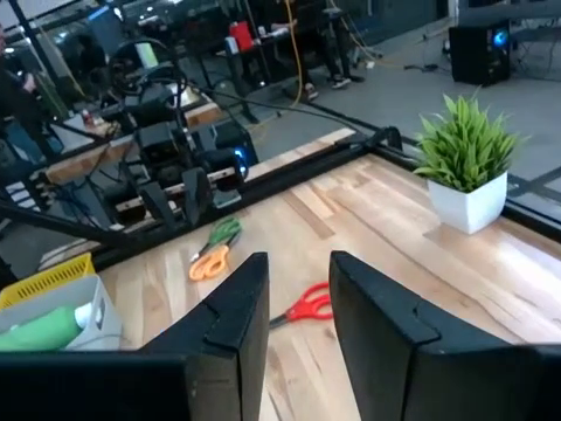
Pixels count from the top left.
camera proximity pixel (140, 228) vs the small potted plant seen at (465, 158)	small potted plant seen at (465, 158)
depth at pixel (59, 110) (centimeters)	174.2
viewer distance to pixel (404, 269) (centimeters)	48.3
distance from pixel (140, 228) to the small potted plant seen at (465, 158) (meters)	0.590
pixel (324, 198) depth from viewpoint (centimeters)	69.9
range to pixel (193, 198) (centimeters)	50.3
